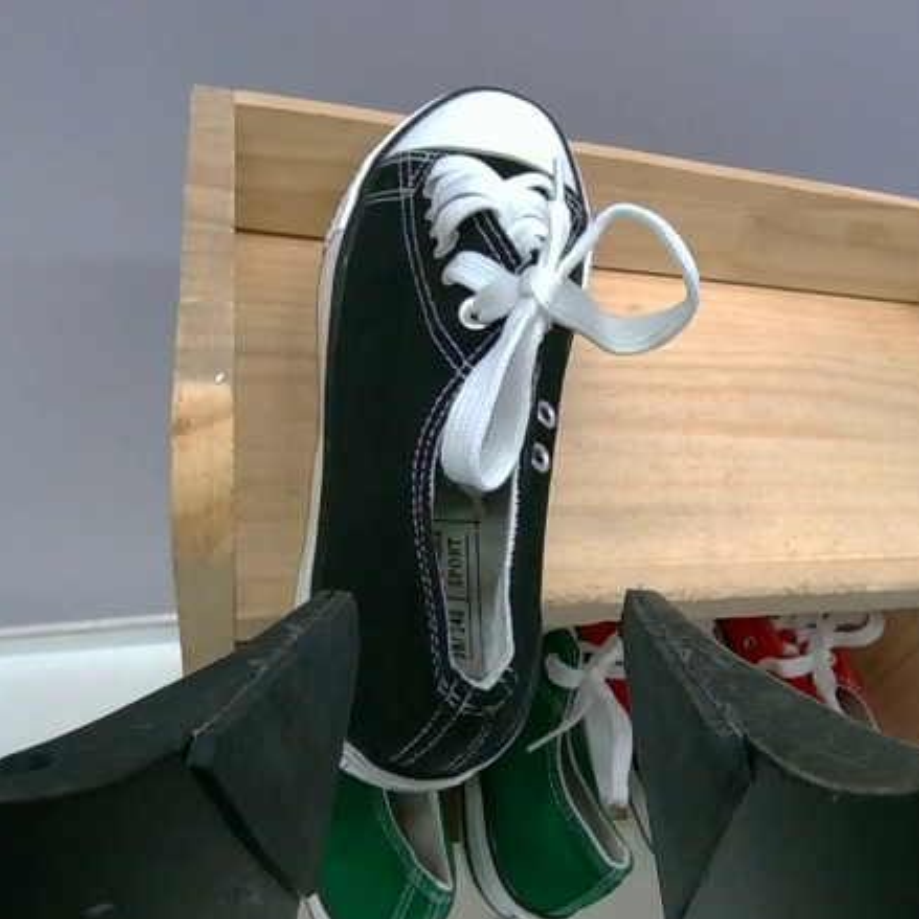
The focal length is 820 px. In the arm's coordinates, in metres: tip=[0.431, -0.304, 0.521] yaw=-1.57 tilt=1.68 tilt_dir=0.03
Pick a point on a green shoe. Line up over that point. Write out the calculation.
Green shoe: at (382, 905)
Where the gripper would land: (431, 742)
Gap right in the image ≈ 0.015 m, ignoring height (the point only appears left of the landing spot because of the viewpoint)
Gap up in the image ≈ 0.030 m, ignoring height (the point only appears below the landing spot because of the viewpoint)
Image right, in the arm's axes = (cos(yaw), sin(yaw)) = (cos(-1.57), sin(-1.57)) = (0.001, -1.000)
Image up, in the arm's axes = (-sin(yaw), cos(yaw)) = (1.000, 0.001)
Move = gap right · image right + gap up · image up = 0.015 · (0.001, -1.000) + 0.030 · (1.000, 0.001) = (0.030, -0.015) m
New position = tip + move = (0.431, -0.304) + (0.030, -0.015) = (0.461, -0.319) m
Length of the move = √(0.030² + (-0.015)²) = 0.034 m
Lined up already (within 0.02 m)? 0.034 ≥ 0.02, so no
